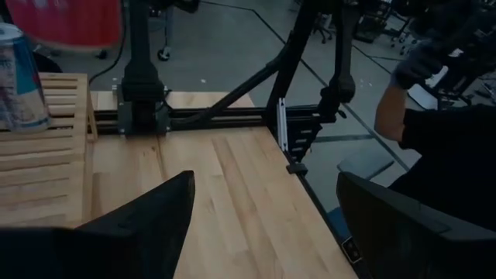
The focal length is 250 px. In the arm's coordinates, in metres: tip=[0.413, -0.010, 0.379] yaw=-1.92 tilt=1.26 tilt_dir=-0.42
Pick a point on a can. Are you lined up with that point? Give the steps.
Can: at (25, 117)
Spot straight below the gripper: below the image
Error right in the image ≈ -0.299 m
Error up in the image ≈ 0.221 m
Image right, in the arm's axes = (cos(yaw), sin(yaw)) = (cos(-1.92), sin(-1.92)) = (-0.342, -0.940)
Image up, in the arm's axes = (-sin(yaw), cos(yaw)) = (0.940, -0.342)
Move = error right * image right + error up * image up = -0.299 * (-0.342, -0.940) + 0.221 * (0.940, -0.342) = (0.310, 0.205) m
Goal = tip + move = (0.413, -0.010) + (0.310, 0.205) = (0.723, 0.195) m
Distance to move = sqrt(0.310^2 + 0.205^2) = 0.372 m
Lined up (within 0.02 m)? 0.372 >= 0.02, so no
